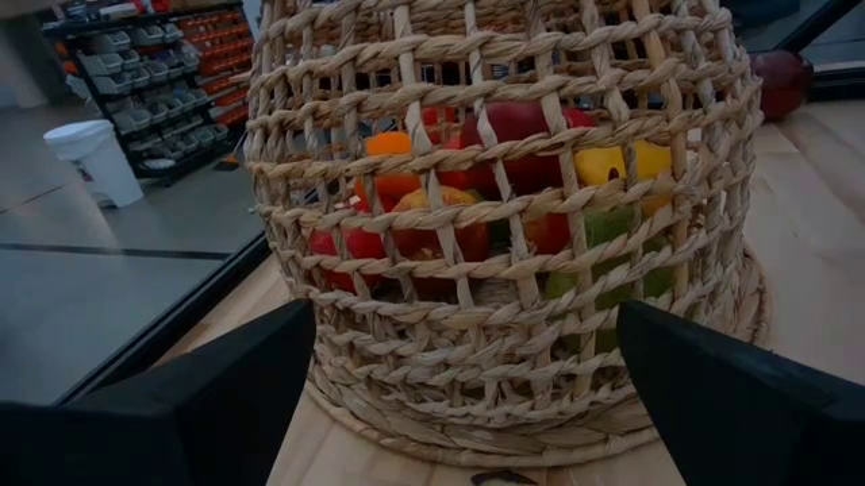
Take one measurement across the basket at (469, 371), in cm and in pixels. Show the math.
Actual span ≈ 24.9 cm
Edges: (268, 233), (741, 233)
Span in the image = 741 - 268 = 473 px
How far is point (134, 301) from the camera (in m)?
2.401
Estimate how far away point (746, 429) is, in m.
0.070
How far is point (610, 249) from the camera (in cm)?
18.0
